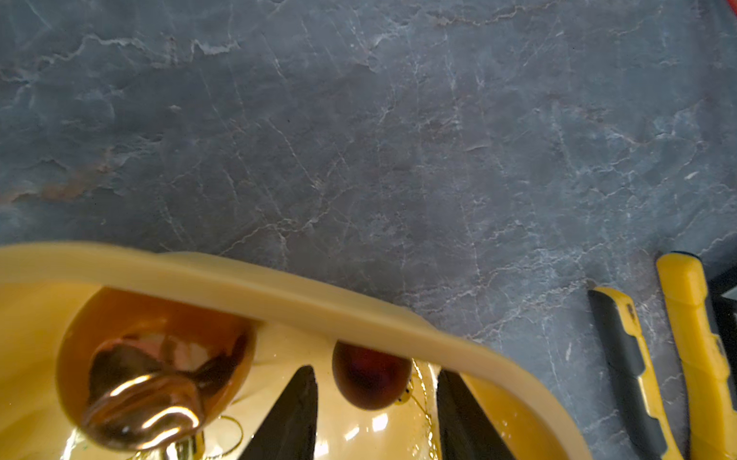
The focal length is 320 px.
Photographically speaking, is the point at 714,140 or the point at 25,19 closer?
the point at 25,19

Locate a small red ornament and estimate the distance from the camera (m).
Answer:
(370,376), 0.104 m

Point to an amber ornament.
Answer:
(152, 367)

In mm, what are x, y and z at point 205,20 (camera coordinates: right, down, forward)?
(-58, -70, 113)

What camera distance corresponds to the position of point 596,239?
141mm

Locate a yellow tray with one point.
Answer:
(276, 279)

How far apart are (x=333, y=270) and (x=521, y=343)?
87 millimetres

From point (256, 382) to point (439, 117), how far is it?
0.384 feet

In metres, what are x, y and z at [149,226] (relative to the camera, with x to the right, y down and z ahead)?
(-0.077, -0.002, 0.116)

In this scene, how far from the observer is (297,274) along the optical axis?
124mm

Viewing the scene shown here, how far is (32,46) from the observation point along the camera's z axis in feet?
0.351

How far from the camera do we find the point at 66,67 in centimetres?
10.9

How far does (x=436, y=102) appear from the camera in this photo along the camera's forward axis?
4.96 inches

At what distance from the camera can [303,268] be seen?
124 mm

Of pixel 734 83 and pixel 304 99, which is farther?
pixel 734 83

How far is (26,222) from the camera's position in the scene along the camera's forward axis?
0.111m

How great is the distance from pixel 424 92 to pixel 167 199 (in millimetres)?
103

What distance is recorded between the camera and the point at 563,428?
7.2cm

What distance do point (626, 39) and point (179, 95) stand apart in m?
0.188
